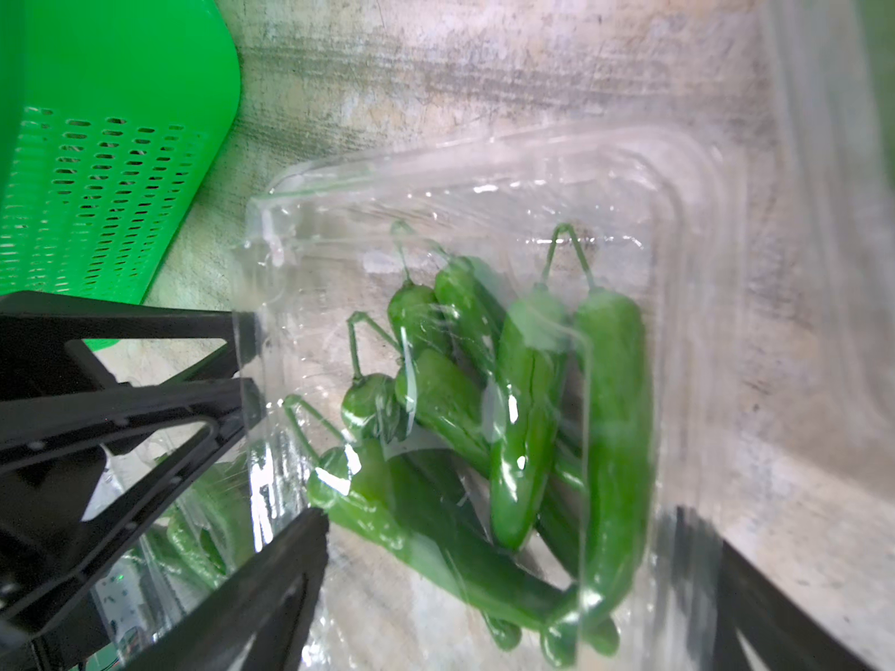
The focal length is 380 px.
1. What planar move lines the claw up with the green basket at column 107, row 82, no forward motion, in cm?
Slide 16.1cm left and 10.1cm up.
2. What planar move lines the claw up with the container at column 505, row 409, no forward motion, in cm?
Slide 0.2cm right and 2.2cm up.
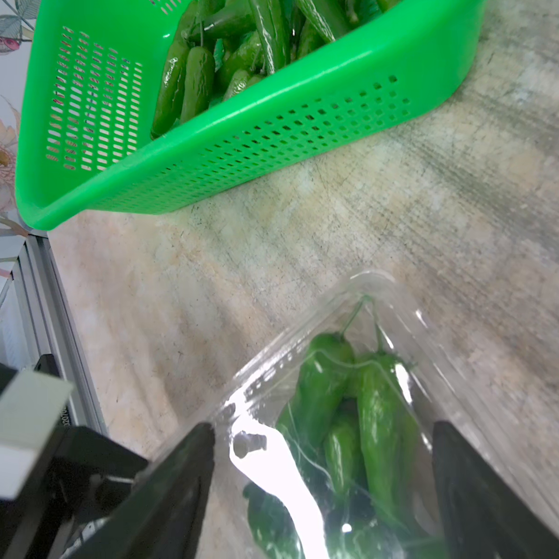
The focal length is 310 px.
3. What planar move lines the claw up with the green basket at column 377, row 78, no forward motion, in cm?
Slide 2.2cm right and 9.6cm up.
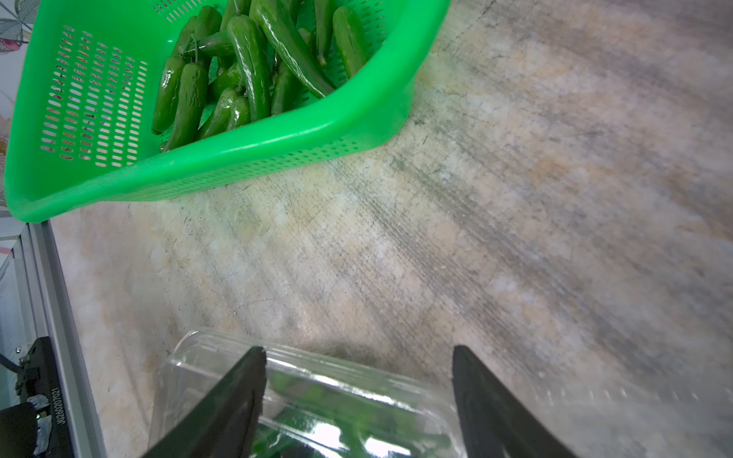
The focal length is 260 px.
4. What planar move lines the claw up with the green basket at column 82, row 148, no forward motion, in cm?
Slide 27.6cm left and 3.3cm up.
